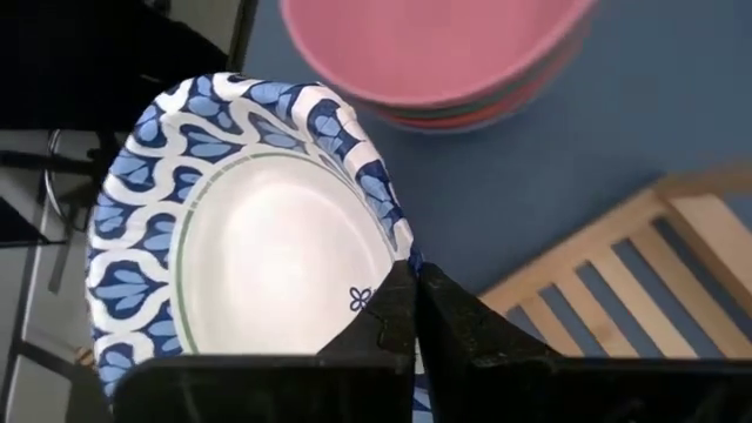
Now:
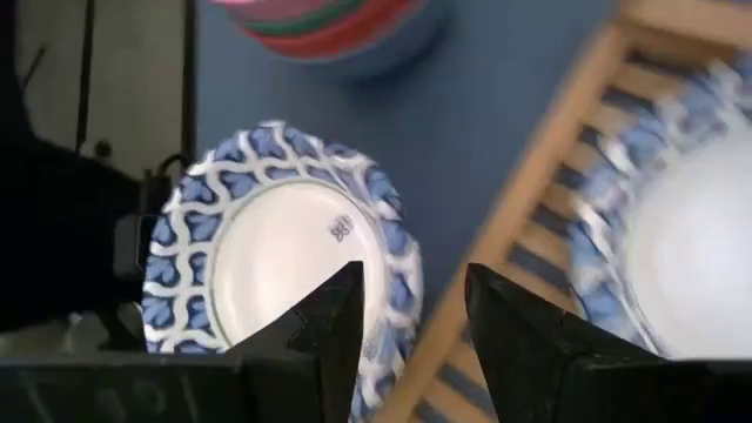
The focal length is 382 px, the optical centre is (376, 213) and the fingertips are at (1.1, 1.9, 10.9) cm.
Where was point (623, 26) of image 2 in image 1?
[659, 197]
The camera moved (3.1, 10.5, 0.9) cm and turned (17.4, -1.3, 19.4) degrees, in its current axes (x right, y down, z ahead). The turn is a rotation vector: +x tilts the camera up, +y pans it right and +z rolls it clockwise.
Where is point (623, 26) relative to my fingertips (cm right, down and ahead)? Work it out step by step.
Match in image 1: (659, 197)
Lens distortion: small
With the camera's turn undone = (659, 197) rotated by (-17.4, 1.3, -19.4) degrees = (669, 216)
Disparity in y = 216 − 26 = 190 px
Pixels from centre = 216 − 213 = 3 px
Depth = (focal length × move down − pixels from centre × move ahead) ÷ disparity = (382 × 10.5 − 3 × 0.9) ÷ 190 = (4011 − 2.7) ÷ 190 = 4008.3 ÷ 190 = 21.1 cm
Right of the camera ≈ 13.8 cm
Down from the camera ≈ -10.5 cm
Offset = (right, down, depth) − fingertips = (13.8, -10.5, 21.1) − (1.1, 1.9, 10.9) = (12.7, -12.4, 10.2) cm
Would the fingertips close on that exact spot? no
